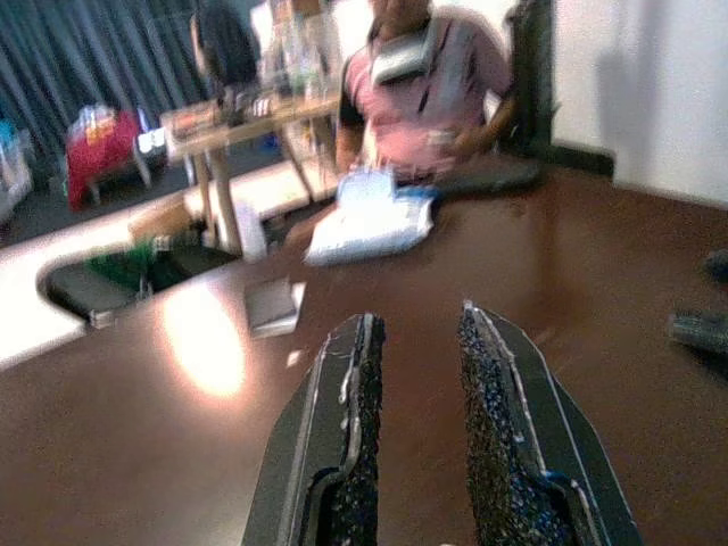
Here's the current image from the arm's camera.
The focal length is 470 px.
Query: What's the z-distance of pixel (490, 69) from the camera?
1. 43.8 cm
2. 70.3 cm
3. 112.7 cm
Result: 3
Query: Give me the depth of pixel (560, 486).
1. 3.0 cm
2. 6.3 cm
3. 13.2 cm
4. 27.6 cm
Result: 2
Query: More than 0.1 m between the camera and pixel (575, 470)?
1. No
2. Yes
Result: 1
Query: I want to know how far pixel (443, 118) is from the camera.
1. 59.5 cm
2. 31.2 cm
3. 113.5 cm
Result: 3
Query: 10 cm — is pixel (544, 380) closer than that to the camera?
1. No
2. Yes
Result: 2
